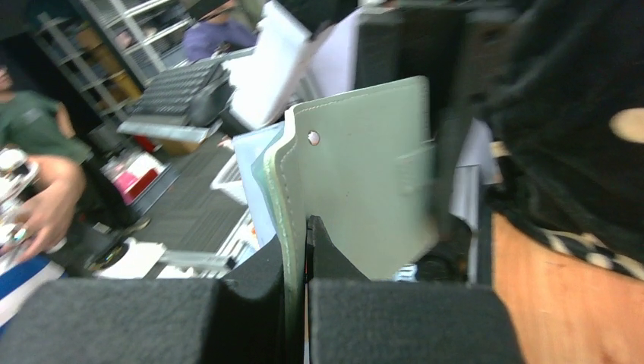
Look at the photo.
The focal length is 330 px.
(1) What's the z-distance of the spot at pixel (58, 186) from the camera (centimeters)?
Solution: Around 79.7 centimetres.
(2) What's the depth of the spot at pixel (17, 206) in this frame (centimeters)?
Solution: Around 73.7 centimetres.
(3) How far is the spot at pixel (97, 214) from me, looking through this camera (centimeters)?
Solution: Around 332.4 centimetres.
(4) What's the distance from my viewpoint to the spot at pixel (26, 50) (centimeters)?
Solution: Around 369.5 centimetres.
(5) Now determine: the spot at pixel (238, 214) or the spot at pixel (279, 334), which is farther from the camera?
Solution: The spot at pixel (238, 214).
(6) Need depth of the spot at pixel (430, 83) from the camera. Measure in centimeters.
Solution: Around 19.4 centimetres.
